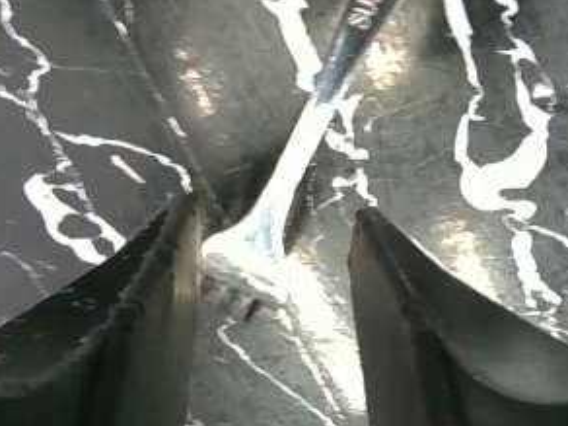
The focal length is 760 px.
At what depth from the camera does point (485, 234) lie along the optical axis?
19.0 cm

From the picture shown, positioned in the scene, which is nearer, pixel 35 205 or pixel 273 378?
pixel 35 205

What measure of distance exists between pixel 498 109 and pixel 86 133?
0.109 metres

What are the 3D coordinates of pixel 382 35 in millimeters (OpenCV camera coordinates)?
(21, -38, 160)

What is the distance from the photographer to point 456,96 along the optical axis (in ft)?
0.541

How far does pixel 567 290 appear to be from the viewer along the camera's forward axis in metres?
0.195

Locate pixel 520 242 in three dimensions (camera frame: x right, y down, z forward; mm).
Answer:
(58, 7, 189)

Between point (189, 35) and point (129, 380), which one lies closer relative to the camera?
point (129, 380)

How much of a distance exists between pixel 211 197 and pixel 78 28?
57 millimetres

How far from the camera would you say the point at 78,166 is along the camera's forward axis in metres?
0.216

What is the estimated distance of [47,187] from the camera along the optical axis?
226 millimetres

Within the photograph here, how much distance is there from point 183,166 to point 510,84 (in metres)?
0.088

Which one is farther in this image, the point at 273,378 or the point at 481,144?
the point at 273,378

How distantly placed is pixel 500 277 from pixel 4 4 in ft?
0.467

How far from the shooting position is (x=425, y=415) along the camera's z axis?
8.0cm

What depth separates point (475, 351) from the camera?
0.081 metres

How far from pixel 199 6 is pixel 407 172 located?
6.3 cm

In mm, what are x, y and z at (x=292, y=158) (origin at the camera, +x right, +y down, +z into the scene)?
(2, -12, 169)

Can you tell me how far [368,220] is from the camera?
0.137 metres

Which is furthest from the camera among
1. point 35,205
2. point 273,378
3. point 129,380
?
point 273,378

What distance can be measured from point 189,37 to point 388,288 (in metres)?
0.093

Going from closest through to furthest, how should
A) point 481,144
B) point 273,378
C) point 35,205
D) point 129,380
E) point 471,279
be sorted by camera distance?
point 129,380 < point 481,144 < point 471,279 < point 35,205 < point 273,378

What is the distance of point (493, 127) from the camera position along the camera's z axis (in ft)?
0.550
